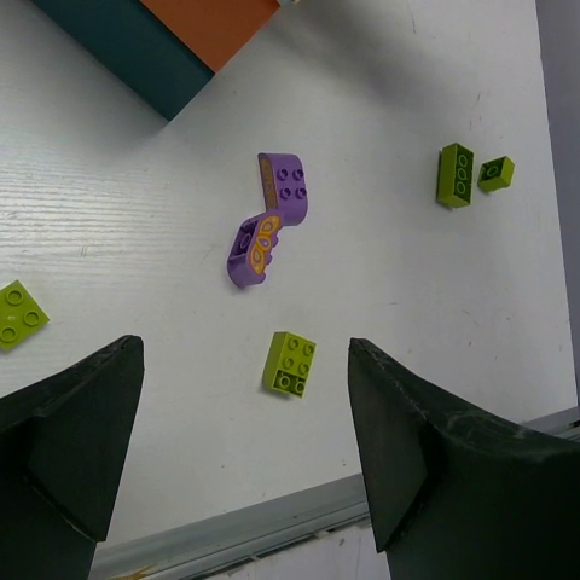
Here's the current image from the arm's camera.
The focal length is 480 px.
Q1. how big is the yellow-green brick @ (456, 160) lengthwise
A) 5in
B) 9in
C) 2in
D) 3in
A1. D) 3in

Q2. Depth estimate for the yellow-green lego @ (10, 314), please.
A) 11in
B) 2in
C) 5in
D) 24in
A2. A) 11in

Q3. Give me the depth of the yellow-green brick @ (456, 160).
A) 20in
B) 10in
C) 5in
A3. A) 20in

